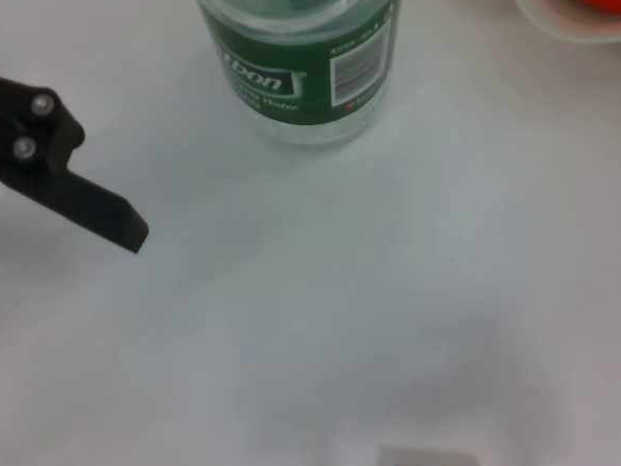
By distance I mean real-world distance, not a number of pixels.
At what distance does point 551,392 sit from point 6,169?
0.593 ft

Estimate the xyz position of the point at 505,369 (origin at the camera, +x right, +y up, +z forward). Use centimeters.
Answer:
(6.7, -4.7, 22.1)

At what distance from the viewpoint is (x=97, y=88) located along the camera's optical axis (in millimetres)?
252

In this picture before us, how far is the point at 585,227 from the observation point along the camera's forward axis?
231mm

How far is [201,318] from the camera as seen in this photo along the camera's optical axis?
0.229 metres

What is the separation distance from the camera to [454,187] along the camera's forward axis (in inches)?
9.30

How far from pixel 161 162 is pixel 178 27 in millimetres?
57

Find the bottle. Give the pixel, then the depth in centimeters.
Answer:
(295, 60), 17.0 centimeters

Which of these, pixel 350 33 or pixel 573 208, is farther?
pixel 573 208

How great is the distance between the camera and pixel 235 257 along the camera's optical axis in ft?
0.768

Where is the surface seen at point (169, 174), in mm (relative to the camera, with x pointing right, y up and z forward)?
(-53, 22, 242)

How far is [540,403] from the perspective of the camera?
218 mm

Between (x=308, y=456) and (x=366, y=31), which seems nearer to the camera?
(x=366, y=31)

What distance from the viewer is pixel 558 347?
0.727 ft

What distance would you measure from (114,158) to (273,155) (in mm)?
61

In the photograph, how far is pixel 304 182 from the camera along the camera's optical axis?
23.9 centimetres

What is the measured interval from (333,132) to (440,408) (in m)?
0.102

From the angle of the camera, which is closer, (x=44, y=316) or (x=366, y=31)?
(x=366, y=31)
